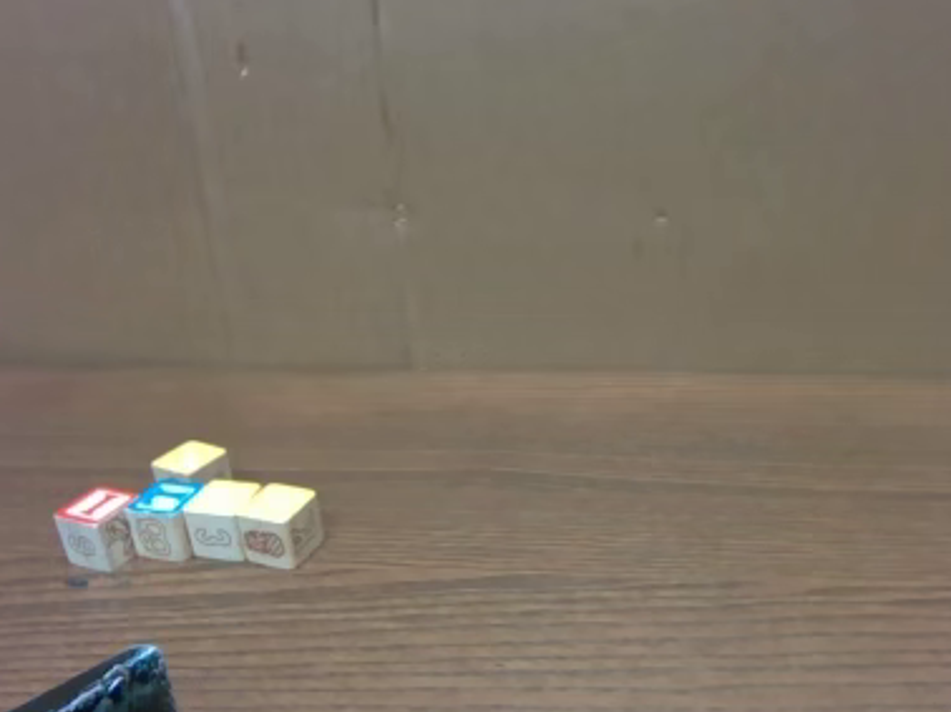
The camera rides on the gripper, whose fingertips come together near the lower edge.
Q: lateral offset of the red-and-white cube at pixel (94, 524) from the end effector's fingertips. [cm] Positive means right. -24.0
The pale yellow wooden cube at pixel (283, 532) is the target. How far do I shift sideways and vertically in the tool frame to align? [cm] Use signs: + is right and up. [-14.3, -16.2]
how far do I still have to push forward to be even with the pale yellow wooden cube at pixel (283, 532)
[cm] 27.1
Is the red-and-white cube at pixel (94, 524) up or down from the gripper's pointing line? down
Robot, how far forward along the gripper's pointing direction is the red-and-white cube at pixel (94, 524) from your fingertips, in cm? 27.3
